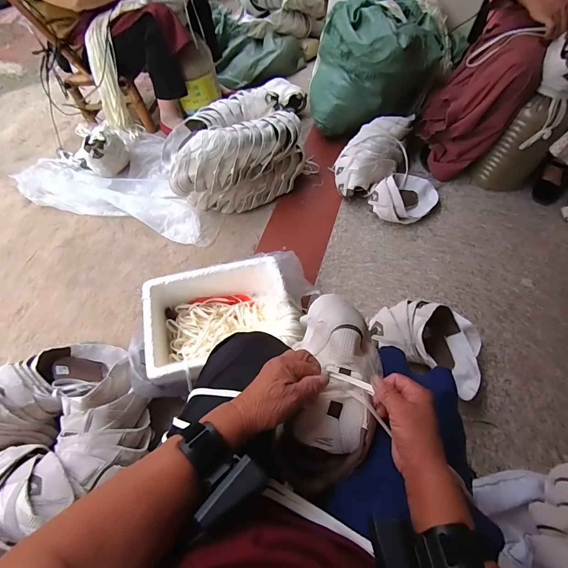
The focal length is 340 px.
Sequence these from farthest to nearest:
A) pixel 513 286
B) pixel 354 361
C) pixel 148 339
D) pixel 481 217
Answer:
pixel 481 217 → pixel 513 286 → pixel 148 339 → pixel 354 361

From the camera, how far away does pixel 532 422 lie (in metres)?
0.842

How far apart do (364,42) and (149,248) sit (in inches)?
37.51

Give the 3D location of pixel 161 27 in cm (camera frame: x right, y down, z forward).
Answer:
(-41.2, -86.3, 113.8)

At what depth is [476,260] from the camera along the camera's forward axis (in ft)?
3.565

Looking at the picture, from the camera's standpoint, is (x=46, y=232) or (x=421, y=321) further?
(x=46, y=232)

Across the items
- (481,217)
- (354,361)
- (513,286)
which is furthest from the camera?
(481,217)

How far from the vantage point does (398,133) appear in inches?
47.93

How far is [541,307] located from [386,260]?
1.552ft

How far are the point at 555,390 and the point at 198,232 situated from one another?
1.123 meters

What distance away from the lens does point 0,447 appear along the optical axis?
0.658 meters

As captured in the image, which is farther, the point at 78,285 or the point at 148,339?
the point at 78,285

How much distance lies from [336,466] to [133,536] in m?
0.243

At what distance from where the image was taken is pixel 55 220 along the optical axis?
1.257 m

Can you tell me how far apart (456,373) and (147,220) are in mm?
1045

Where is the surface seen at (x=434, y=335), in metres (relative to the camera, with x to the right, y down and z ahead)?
(0.396, 0.134, 0.888)

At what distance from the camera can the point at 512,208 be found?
121.3cm

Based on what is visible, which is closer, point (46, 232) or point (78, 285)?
point (78, 285)

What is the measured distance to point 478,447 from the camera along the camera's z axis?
788 millimetres

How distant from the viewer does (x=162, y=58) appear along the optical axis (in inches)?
48.14

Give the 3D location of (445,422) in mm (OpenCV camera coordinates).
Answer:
(239, 204, 501)

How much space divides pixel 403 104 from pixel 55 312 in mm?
1482

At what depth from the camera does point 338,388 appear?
1.412ft
